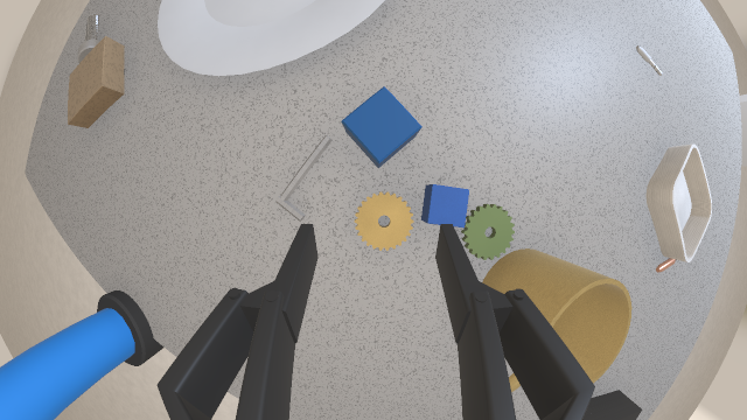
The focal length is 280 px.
Q1. For alignment with the gear @ x=480, y=226, is a rightward move of the end effector required? (Y/N)
A1. Y

Q2. how far is the gear @ x=480, y=226 in front of gripper along the direction its pointing
Use mm. No need to be exact.
A2. I'd say 56 mm.

Q3. how much up/down does the arm need to go, in the end effector's frame, to face the mug @ x=584, y=320 straight on
Use mm. No need to be exact.
A3. 72 mm down in the wrist view.

Q4. The cube @ x=381, y=126 is the target. How far do I shift sideways and vertically to align? Use mm. No need to be exact.
A4. Translate 2 mm to the right and 42 mm up.

Q5. Tell me the horizontal and vertical moves to align the end effector with pixel x=235, y=16. Use mm. No need to be exact.
A5. Adjust 131 mm to the left and 137 mm up.

Q6. Compute the distance along the gripper's forward axis from the finger tips to the gear @ x=388, y=231. Use mm. No need to be exact.
A6. Around 53 mm forward.

